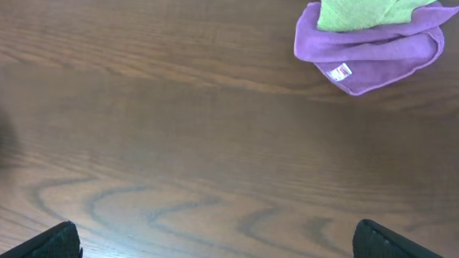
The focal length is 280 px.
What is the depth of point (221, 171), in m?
0.429
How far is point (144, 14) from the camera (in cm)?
52.5
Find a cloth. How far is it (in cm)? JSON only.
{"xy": [366, 57], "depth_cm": 43.2}
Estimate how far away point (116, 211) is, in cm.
42.4
